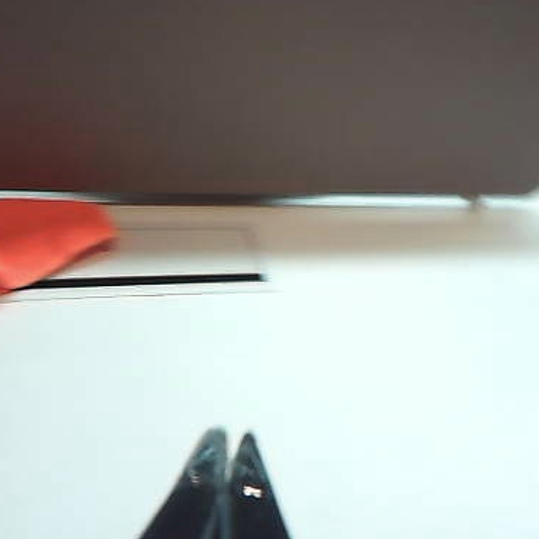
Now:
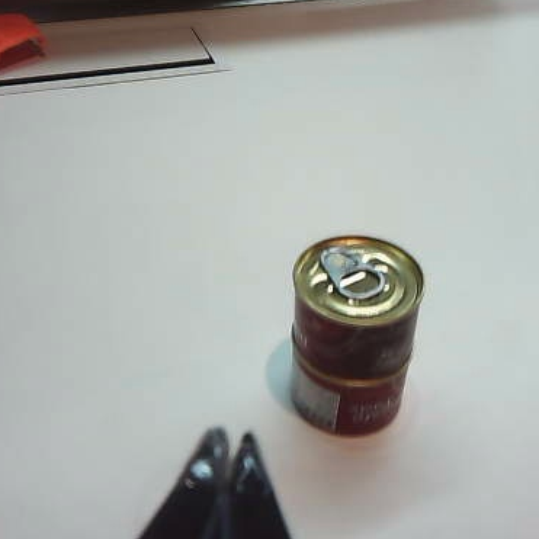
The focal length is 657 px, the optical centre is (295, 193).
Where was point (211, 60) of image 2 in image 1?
[260, 276]
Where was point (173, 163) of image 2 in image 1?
[219, 410]
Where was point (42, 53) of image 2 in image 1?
[110, 246]
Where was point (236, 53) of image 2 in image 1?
[284, 266]
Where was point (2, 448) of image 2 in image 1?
out of view
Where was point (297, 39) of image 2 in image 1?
[340, 260]
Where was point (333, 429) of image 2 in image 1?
out of view
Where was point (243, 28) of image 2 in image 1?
[292, 237]
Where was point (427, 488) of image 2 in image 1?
out of view
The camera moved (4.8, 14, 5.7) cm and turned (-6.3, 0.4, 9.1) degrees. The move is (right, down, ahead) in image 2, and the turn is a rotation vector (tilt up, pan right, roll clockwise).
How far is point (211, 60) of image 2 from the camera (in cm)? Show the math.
In image 1: (260, 276)
Lens distortion: small
With the camera's turn undone = (260, 276) rotated by (6.3, -0.4, -9.1) degrees = (263, 208)
Parallax in y = 208 − 60 = 148 px
Pixels from centre = 208 − 193 = 15 px
Depth = (focal length × move down − pixels from centre × move ahead) / parallax = (657 × 14 − 15 × 5.7) / 148 = (9198 − 85.5) / 148 = 9112.5 / 148 = 61.6 cm
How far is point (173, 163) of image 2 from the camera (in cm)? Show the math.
In image 1: (219, 410)
Lens distortion: small
With the camera's turn undone = (219, 410) rotated by (6.3, -0.4, -9.1) degrees = (245, 342)
Parallax in y = 342 − 163 = 179 px
Pixels from centre = 342 − 193 = 149 px
Depth = (focal length × move down − pixels from centre × move ahead) / parallax = (657 × 14 − 149 × 5.7) / 179 = (9198 − 849.3) / 179 = 8348.7 / 179 = 46.6 cm
